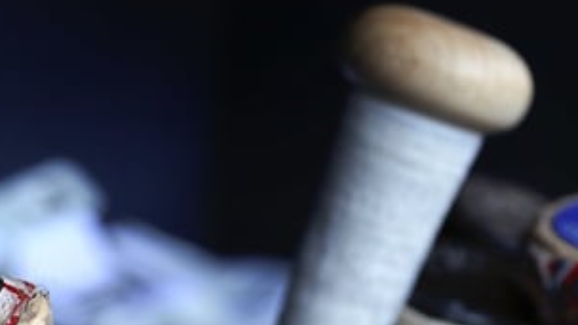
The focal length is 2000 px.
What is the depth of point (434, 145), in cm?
55.3
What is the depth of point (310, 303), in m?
0.58
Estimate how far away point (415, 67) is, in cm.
53.6
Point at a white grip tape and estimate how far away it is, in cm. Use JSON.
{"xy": [358, 272], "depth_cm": 56.9}
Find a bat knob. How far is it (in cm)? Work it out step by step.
Pixel: (438, 67)
Edges: (348, 33), (529, 103)
Size in the image = sqrt((529 - 348)**2 + (103 - 33)**2) = 194 px
Physical size ~ 5.3 cm
Distance from the camera = focal length * physical size / size in the image = 2000 * 5.3 / 194 = 54.6 cm
